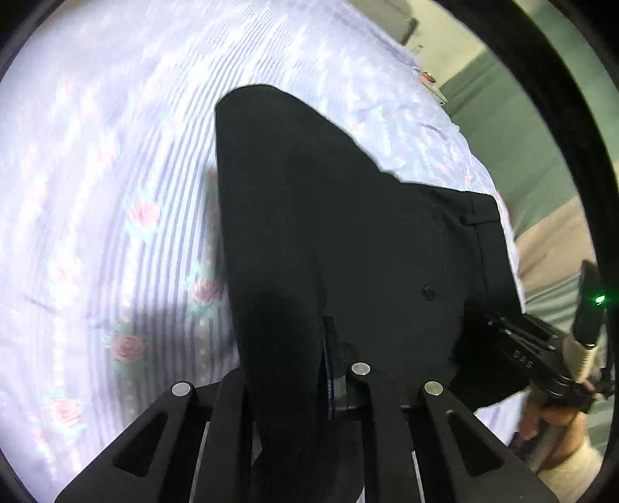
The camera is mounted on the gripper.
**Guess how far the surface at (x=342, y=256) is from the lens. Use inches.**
Around 5.5 inches

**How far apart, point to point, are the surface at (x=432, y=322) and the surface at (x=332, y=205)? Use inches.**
Around 4.4 inches

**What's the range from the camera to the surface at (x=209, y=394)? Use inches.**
Around 2.7 inches

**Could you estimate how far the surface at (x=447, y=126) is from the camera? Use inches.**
Around 17.2 inches

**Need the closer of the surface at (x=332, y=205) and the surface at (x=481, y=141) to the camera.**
The surface at (x=332, y=205)

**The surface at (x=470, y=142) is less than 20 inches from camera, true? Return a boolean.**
False

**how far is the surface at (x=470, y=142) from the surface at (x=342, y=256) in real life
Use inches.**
Around 65.5 inches

